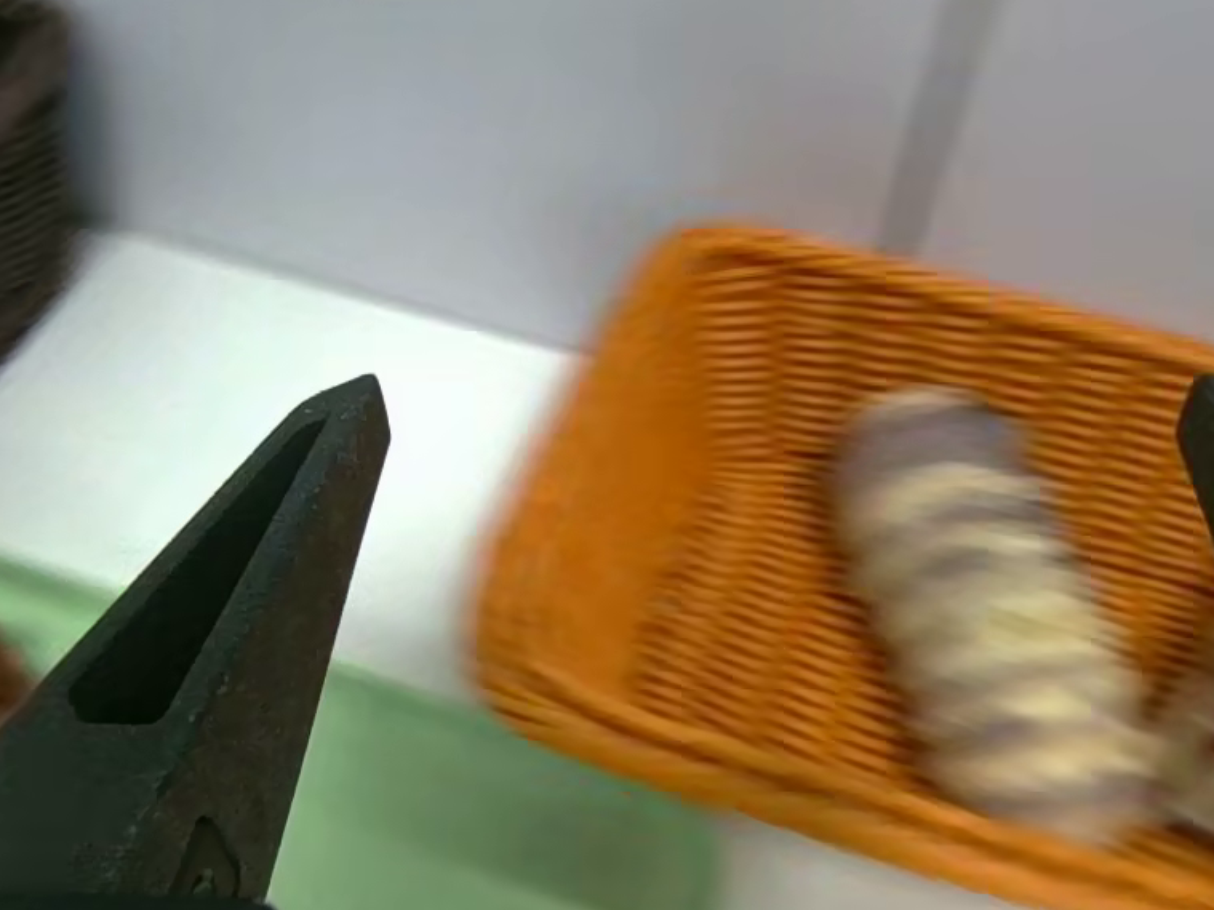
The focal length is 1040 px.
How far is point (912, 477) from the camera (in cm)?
32.4
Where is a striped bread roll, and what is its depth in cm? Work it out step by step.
Position in the image: (1019, 683)
Endpoints: (892, 659), (1085, 582)
Span in pixels = √((1085 − 892)² + (659 − 582)²) = 208 px
Actual span ≈ 6.2 cm
Distance = focal length × actual span / span in pixels = 1040 × 6.2 / 208 = 31.0 cm
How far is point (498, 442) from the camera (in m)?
0.408
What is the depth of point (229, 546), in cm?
9.1
